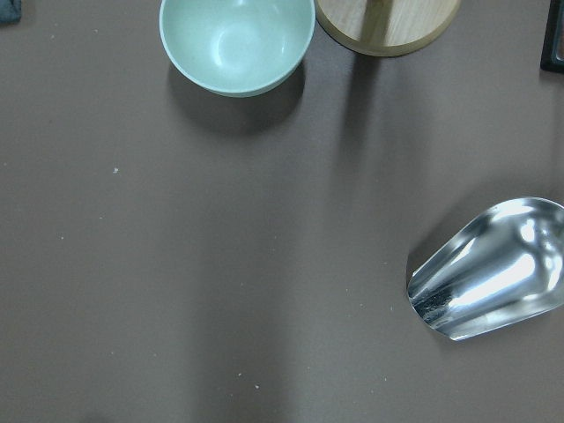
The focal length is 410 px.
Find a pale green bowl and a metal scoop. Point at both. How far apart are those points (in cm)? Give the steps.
Pale green bowl: pixel (238, 48), depth ≈ 39.8 cm
Metal scoop: pixel (496, 277), depth ≈ 35.8 cm
Difference across the image ≈ 31.7 cm
Depth difference = 39.8 - 35.8 = 4.0 cm
Total distance = sqrt(difference across the image^2 + depth difference^2) = sqrt(31.7^2 + 4.0^2) = 32.0 cm
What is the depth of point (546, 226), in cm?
34.7
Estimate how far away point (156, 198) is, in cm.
39.7
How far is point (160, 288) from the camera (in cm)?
38.9
